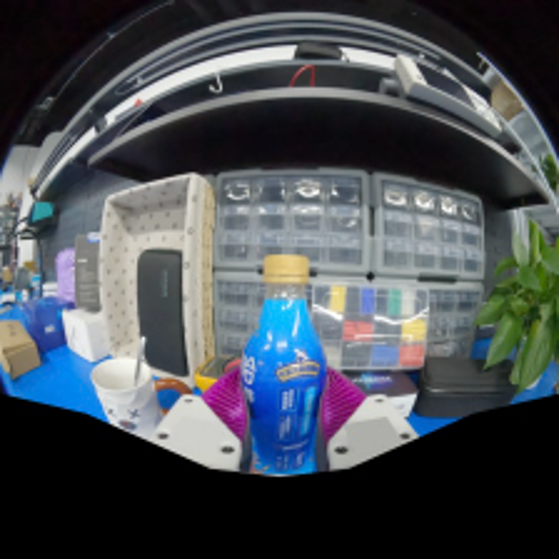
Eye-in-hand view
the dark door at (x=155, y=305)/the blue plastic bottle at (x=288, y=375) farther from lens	the dark door
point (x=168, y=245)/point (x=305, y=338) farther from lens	point (x=168, y=245)
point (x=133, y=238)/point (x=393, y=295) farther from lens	point (x=133, y=238)
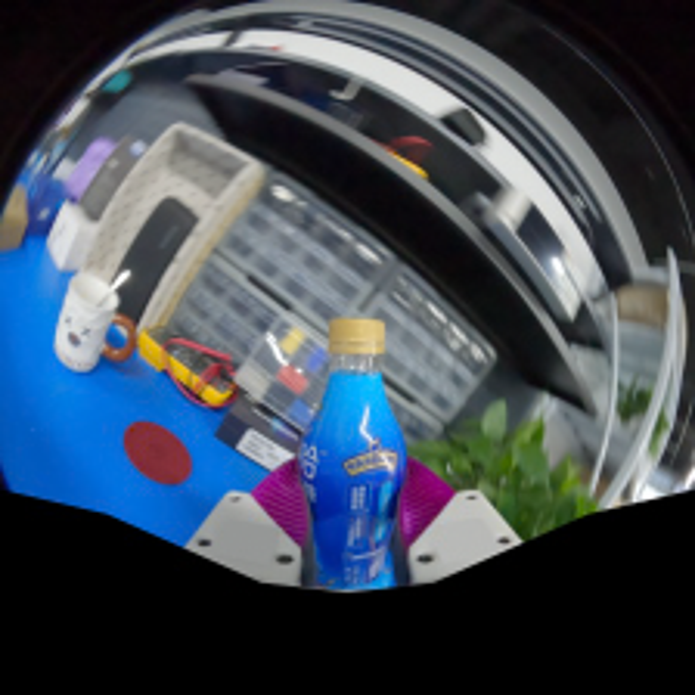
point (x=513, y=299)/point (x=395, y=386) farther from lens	point (x=395, y=386)
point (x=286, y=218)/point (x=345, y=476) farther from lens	point (x=286, y=218)
